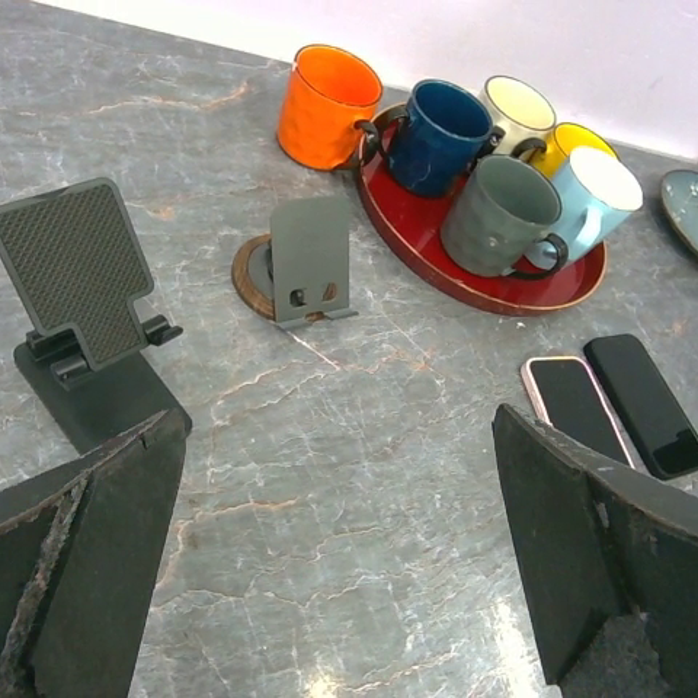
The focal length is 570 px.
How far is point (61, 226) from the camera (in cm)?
29.0
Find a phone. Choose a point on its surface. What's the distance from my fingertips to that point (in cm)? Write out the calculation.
Where the fingertips would meet: at (339, 422), depth ≈ 14.9 cm
Phone: at (672, 450), depth ≈ 53.2 cm
Ahead = object depth - fingertip depth = 53.2 - 14.9 = 38.3 cm
Right of the fingertips ≈ 30.9 cm
Down from the fingertips ≈ 7.4 cm
Straight-line distance = √(ahead² + right² + down²) = √(38.3² + 30.9² + 7.4²) = 49.8 cm
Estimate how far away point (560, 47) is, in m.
0.739
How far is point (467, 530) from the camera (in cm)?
42.9
